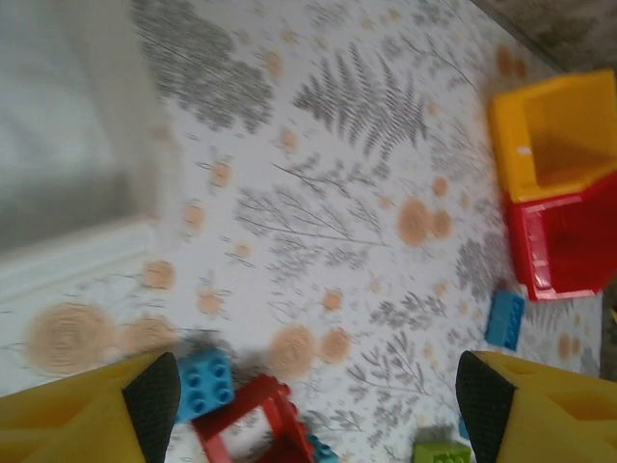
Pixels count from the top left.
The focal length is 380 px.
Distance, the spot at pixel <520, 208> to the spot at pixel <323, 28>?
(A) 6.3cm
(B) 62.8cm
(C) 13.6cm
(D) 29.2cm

D

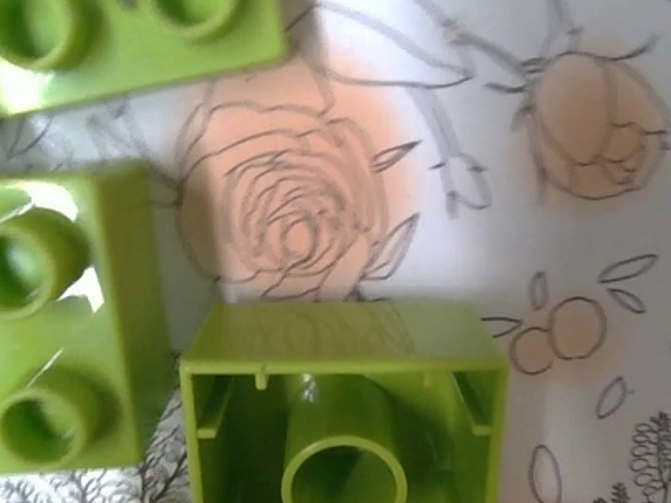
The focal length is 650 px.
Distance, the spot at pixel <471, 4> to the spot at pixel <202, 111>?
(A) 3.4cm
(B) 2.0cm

A

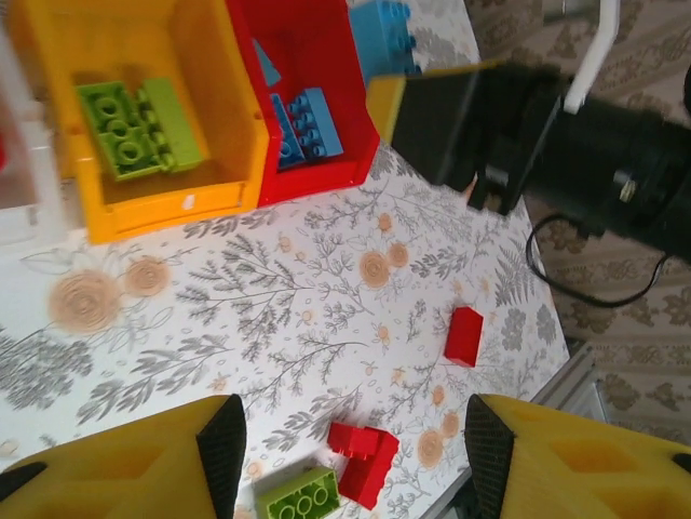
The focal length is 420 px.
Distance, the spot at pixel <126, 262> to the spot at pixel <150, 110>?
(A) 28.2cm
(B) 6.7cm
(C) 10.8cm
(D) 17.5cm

C

